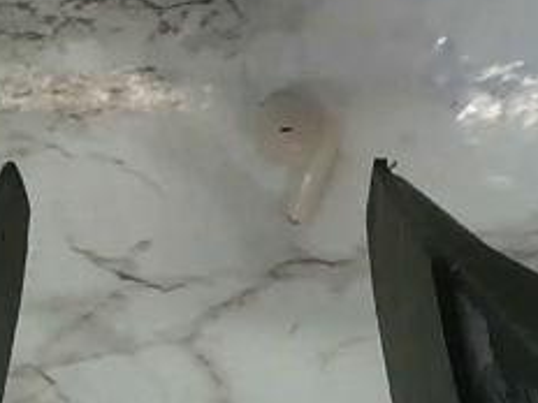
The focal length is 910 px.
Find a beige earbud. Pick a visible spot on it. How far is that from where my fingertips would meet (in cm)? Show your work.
Where the fingertips would meet: at (196, 199), depth ≈ 14.9 cm
Beige earbud: at (297, 130), depth ≈ 20.8 cm
Ahead = object depth − fingertip depth = 20.8 − 14.9 = 5.9 cm
Right of the fingertips ≈ 2.1 cm
Down from the fingertips ≈ -0.8 cm
Distance = √(ahead² + right² + down²) = √(5.9² + 2.1² + (-0.8)²) = 6.3 cm
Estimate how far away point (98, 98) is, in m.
0.212
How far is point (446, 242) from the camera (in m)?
0.112
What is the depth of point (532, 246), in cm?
21.1
